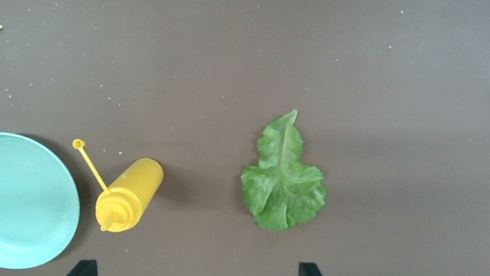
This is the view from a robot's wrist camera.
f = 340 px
To come at the yellow squeeze bottle at column 122, row 202 from its side facing the gripper, should you approach it from its left or right, in the camera's view?
A: left B: right
Answer: B
Two claims: the green lettuce leaf is to the left of the yellow squeeze bottle at column 122, row 202, or the green lettuce leaf is to the right of the yellow squeeze bottle at column 122, row 202, from the camera's view. Which direction appears in the true claim: left or right?
A: left B: right
Answer: B
Is 'go right' good advice for getting the gripper to the green lettuce leaf, judging by the camera view?
A: yes B: no
Answer: A
